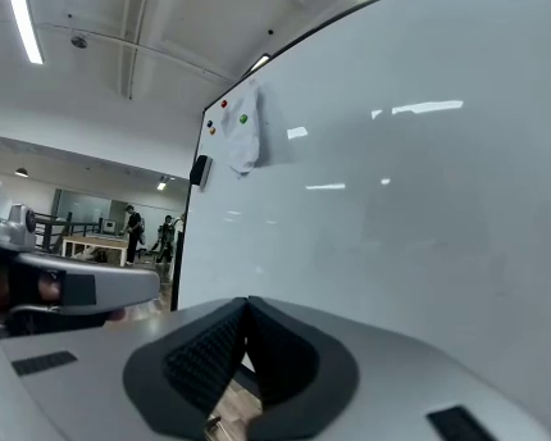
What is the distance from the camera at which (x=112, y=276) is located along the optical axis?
0.10 m

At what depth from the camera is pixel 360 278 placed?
0.977 feet

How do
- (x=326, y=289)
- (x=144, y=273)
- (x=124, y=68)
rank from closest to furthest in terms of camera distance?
(x=144, y=273)
(x=326, y=289)
(x=124, y=68)

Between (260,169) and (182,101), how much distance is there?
319.9 cm

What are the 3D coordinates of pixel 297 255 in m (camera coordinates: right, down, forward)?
(0.044, 0.068, 0.377)

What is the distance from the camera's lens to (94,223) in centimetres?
351.6

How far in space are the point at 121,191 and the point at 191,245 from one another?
5.17 m

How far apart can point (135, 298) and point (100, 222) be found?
5.44 metres

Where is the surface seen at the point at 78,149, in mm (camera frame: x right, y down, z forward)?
(-2820, -986, 1815)

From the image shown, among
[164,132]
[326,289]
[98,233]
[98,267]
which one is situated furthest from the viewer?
[98,233]

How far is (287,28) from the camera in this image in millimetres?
1582

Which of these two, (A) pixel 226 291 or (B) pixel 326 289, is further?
(A) pixel 226 291

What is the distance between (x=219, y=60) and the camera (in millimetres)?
1987

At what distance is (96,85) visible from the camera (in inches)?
73.21

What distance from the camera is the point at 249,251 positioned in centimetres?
46.2

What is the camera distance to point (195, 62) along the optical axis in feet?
6.38

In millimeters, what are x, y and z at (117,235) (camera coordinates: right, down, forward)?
(-3998, 468, 3959)

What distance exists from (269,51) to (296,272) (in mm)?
2650

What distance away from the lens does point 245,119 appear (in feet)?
1.78

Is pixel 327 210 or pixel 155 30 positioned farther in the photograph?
pixel 155 30

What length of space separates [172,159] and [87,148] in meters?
1.36

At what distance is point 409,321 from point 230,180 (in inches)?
20.63
